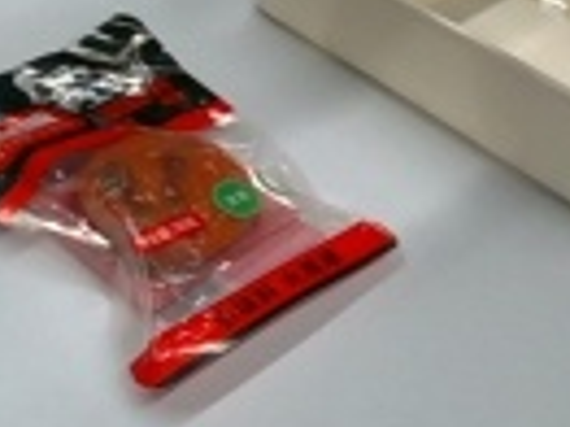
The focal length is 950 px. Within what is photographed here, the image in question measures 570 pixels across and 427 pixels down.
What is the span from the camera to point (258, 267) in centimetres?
31.3

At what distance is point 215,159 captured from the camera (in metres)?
0.34

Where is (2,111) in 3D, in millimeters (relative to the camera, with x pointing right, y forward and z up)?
(-109, 355, 39)

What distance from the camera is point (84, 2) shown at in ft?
1.43

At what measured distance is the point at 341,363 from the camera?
30.4cm

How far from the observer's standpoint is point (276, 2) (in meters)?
0.42

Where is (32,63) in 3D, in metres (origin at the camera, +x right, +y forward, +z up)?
(-0.102, 0.374, 0.060)

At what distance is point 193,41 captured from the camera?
1.387 ft

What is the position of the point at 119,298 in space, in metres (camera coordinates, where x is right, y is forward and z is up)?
(-0.055, 0.308, -0.028)

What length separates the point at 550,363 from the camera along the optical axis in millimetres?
316

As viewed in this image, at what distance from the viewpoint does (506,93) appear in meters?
0.36

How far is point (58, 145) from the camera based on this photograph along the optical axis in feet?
1.07
